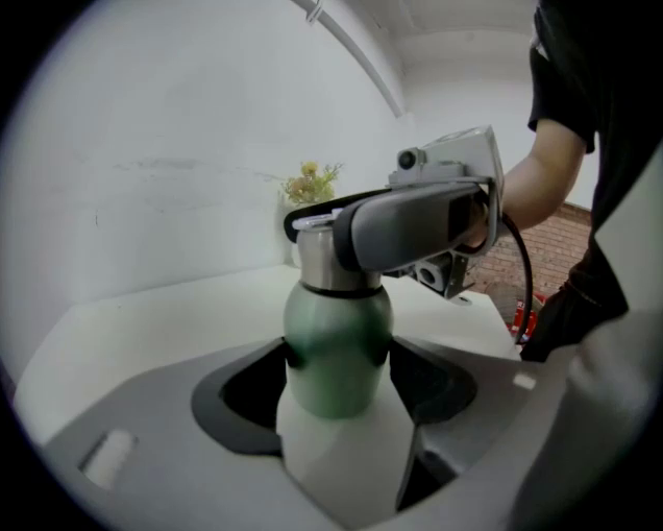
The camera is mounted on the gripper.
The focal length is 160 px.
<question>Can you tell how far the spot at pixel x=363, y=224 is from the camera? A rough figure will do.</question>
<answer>0.05 m</answer>
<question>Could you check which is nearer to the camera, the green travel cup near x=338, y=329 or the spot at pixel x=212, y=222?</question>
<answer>the green travel cup near x=338, y=329</answer>
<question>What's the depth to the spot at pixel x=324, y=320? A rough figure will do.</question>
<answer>0.09 m</answer>
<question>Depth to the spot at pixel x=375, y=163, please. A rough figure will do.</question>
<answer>0.96 m</answer>
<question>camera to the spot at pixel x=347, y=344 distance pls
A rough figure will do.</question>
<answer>0.09 m</answer>
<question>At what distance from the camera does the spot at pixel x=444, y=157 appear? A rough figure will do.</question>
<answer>0.10 m</answer>
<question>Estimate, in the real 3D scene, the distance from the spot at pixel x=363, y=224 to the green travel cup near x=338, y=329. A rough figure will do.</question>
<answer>0.06 m</answer>
